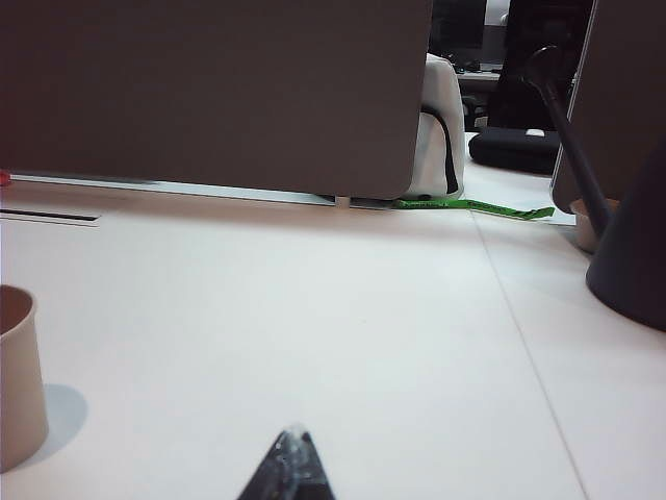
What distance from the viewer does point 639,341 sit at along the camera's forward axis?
439mm

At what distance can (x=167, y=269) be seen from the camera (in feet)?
1.702

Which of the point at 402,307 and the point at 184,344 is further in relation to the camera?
the point at 402,307

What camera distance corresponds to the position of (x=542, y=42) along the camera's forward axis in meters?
3.011

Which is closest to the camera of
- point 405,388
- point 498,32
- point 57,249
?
point 405,388

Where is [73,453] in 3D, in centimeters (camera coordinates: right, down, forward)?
(-16.4, 12.7, 29.4)

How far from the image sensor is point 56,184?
0.759 metres

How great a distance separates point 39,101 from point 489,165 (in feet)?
2.733

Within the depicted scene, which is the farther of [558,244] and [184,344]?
[558,244]

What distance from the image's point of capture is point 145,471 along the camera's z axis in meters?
0.285

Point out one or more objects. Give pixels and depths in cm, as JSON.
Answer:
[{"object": "dark stand", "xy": [624, 240], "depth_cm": 48.4}]

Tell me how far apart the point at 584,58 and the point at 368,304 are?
1.429ft

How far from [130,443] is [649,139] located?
0.679m

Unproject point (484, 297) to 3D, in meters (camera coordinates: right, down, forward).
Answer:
(0.153, 0.051, 0.498)

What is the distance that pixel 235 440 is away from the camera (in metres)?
0.309

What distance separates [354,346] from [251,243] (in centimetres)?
24.1

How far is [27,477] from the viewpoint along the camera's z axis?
10.85 inches

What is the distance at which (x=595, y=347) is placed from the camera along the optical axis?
427 mm
